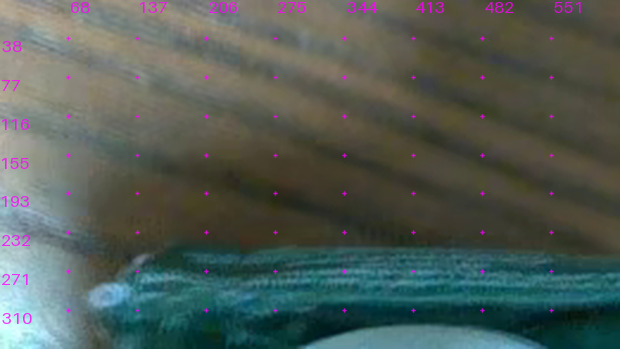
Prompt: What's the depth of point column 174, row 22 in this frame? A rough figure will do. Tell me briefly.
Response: The distance from the camera to point column 174, row 22 is 10 cm.

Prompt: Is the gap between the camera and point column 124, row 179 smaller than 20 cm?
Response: yep

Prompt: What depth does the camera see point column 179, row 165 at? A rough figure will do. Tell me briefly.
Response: The distance from the camera to point column 179, row 165 is 10 cm.

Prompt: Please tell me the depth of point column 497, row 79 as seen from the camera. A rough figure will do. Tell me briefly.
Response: From the viewpoint of this photo, point column 497, row 79 is 10 cm away.

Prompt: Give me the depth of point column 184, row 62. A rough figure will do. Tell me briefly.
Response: In this image, the depth of point column 184, row 62 is roughly 10 cm.

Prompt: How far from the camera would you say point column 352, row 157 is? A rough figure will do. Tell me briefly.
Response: The estimated depth of point column 352, row 157 from the camera is 10 cm.

